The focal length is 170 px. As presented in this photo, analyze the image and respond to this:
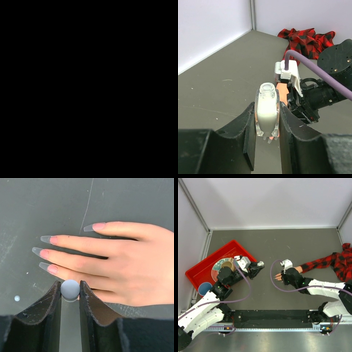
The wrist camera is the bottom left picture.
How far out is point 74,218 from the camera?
0.195 metres

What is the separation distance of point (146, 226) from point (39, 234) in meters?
0.119

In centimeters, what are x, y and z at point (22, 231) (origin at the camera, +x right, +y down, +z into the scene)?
(-7.8, -4.1, 19.4)

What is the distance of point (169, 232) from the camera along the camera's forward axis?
167 millimetres

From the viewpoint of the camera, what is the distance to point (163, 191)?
19.8 centimetres

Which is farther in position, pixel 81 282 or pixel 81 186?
pixel 81 186

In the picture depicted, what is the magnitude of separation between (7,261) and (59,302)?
128 mm

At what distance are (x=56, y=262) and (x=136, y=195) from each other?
0.123m

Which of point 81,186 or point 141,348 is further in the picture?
point 81,186

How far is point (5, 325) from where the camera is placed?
0.032 meters

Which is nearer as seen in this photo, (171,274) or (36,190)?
(171,274)

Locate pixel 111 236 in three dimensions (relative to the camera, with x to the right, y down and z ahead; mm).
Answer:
(28, -33, 192)

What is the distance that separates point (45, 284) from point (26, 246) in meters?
0.050

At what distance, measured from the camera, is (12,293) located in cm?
19.0

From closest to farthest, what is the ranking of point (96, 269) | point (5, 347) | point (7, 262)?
point (5, 347)
point (96, 269)
point (7, 262)

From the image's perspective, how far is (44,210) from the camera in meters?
0.195

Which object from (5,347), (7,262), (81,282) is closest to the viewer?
(5,347)

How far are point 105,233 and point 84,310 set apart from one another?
0.370 ft

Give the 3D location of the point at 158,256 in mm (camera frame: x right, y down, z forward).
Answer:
(67, -8, 159)

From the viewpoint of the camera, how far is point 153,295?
16.4 cm

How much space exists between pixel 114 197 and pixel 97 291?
11.2 cm

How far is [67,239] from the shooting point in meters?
0.180

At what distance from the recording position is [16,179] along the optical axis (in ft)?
0.645
